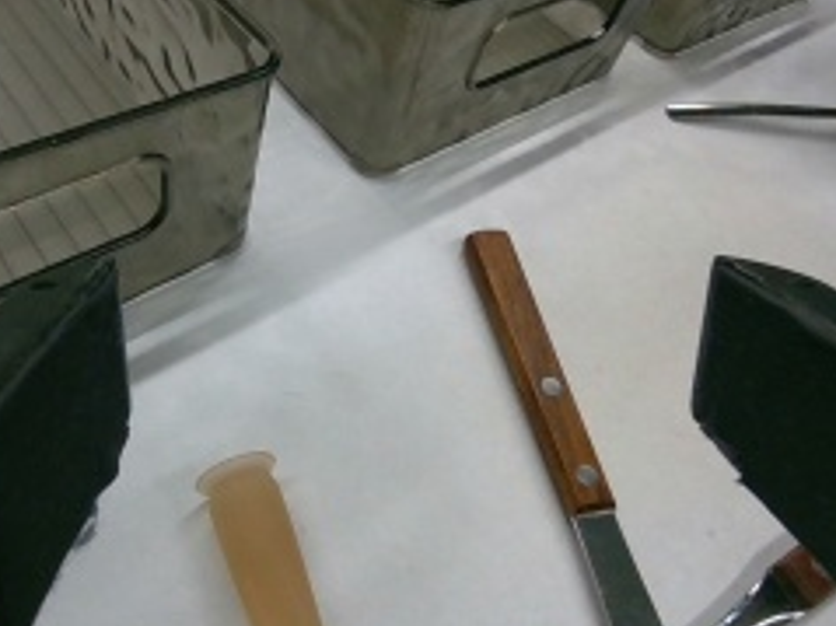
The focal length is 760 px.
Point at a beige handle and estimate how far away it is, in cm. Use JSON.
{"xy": [246, 505], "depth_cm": 18.3}
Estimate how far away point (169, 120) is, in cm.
17.9
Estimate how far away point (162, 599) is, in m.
0.180
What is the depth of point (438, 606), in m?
0.190
